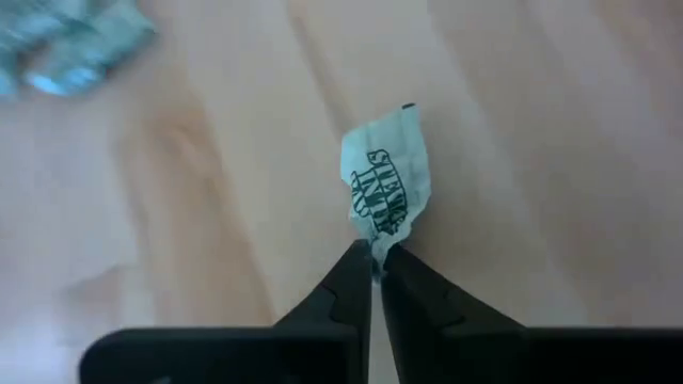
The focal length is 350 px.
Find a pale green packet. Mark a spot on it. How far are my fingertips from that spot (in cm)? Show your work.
Where the fingertips would meet: at (376, 255), depth ≈ 11.0 cm
Pale green packet: at (385, 163), depth ≈ 10.6 cm
Forward = object depth - fingertip depth = 10.6 - 11.0 = -0.4 cm
Right of the fingertips ≈ 0.3 cm
Down from the fingertips ≈ -2.9 cm
Distance = √(forward² + right² + down²) = √((-0.4)² + 0.3² + (-2.9)²) = 2.9 cm
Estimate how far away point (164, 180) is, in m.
0.131
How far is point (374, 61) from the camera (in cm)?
12.1
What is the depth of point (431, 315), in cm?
6.2
